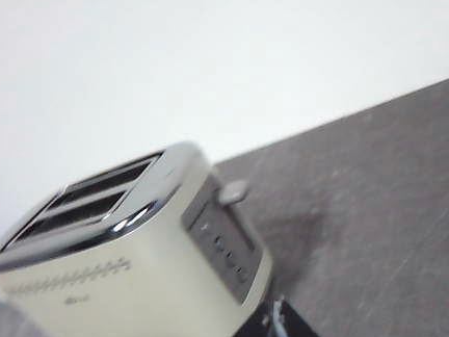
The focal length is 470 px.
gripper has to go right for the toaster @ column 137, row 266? no
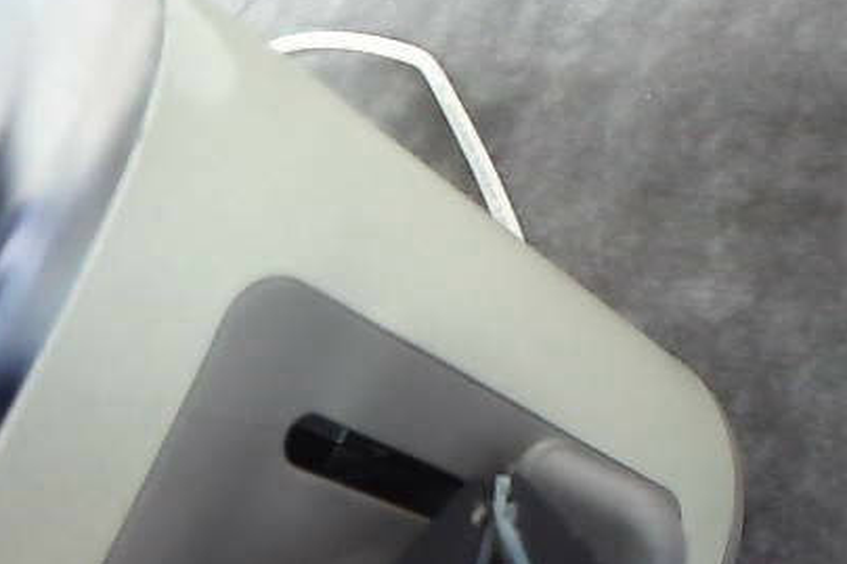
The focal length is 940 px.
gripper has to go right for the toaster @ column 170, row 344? no
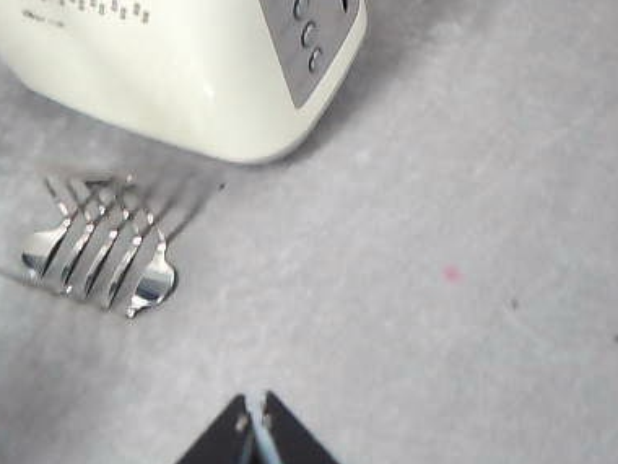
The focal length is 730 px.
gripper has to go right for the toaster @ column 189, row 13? no
